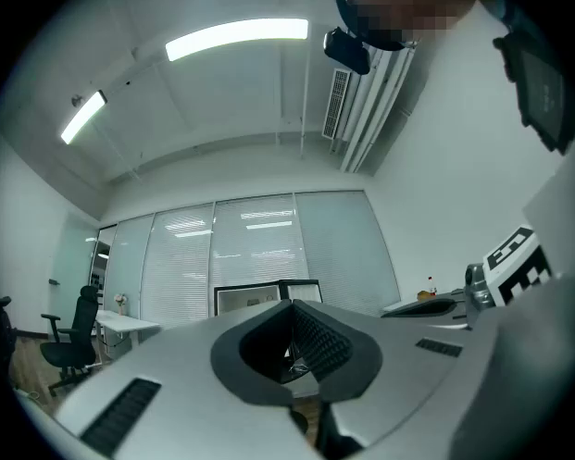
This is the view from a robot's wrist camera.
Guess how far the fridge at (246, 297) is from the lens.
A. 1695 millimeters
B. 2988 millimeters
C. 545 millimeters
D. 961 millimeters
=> D. 961 millimeters
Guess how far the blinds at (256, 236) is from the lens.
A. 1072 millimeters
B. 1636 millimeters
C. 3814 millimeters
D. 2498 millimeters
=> B. 1636 millimeters
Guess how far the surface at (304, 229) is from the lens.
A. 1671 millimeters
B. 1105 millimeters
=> A. 1671 millimeters
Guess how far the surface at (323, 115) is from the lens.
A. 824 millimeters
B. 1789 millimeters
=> B. 1789 millimeters
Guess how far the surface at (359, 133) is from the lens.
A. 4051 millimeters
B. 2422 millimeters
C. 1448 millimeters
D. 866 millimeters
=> C. 1448 millimeters
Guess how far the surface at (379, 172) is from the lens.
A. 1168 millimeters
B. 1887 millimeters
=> B. 1887 millimeters
